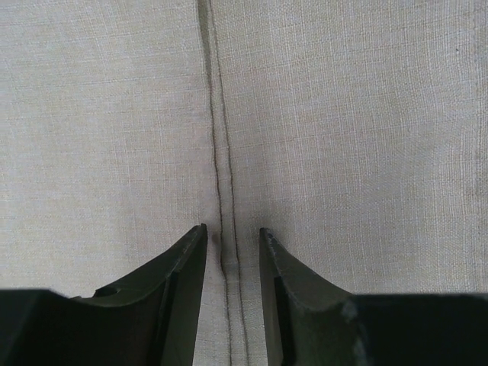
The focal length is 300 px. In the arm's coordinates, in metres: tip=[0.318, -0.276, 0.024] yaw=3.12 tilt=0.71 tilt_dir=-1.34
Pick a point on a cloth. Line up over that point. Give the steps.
Cloth: at (325, 123)
Going straight down, the gripper lands at: (235, 231)
Offset right in the image: about 0.043 m
Offset up in the image: about 0.054 m
Image right, in the arm's axes = (cos(yaw), sin(yaw)) = (cos(3.12), sin(3.12)) = (-1.000, 0.022)
Image up, in the arm's axes = (-sin(yaw), cos(yaw)) = (-0.022, -1.000)
Move = offset right * image right + offset up * image up = 0.043 * (-1.000, 0.022) + 0.054 * (-0.022, -1.000) = (-0.044, -0.053) m
New position = tip + move = (0.318, -0.276) + (-0.044, -0.053) = (0.274, -0.329) m
Length of the move = sqrt((-0.044)^2 + (-0.053)^2) = 0.069 m
Lined up before moving (within 0.02 m)? 0.069 >= 0.02, so no
